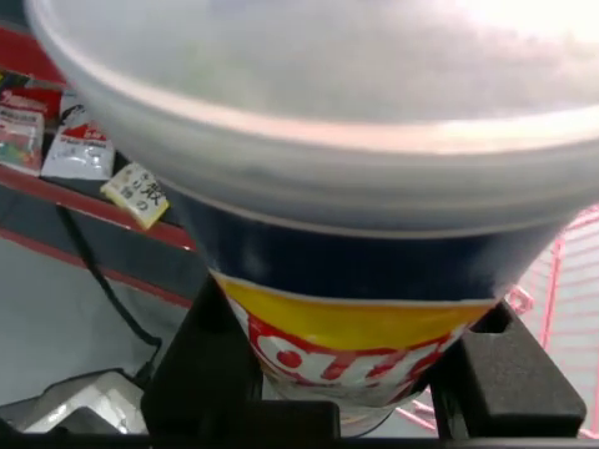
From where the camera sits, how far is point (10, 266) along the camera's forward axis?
47.86 inches

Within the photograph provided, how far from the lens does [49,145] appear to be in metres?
0.79

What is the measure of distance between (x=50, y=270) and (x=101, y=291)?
17.8cm

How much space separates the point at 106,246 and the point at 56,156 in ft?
1.40

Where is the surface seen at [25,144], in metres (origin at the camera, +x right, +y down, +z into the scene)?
(-0.522, -0.154, 0.785)

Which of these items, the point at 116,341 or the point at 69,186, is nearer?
the point at 69,186

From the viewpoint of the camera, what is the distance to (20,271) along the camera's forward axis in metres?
1.21

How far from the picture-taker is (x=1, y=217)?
1.18 m

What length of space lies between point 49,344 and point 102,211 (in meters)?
0.60

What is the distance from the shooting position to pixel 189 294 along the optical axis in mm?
1109

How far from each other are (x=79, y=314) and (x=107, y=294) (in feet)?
0.34

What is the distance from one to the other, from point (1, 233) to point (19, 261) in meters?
0.09

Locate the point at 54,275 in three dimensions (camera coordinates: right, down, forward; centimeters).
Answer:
(-71.6, 14.8, 120.2)

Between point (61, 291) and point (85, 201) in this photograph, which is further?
point (61, 291)

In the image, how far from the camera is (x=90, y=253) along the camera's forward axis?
45.01 inches

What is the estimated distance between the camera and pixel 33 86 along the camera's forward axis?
82.3 cm

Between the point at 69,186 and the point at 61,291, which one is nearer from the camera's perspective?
the point at 69,186

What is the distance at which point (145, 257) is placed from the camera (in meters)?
1.14

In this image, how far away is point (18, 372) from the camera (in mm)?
1112

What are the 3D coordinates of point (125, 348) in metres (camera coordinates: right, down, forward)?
(-0.471, 0.338, 1.114)

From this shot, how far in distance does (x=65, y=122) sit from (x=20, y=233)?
1.827 feet
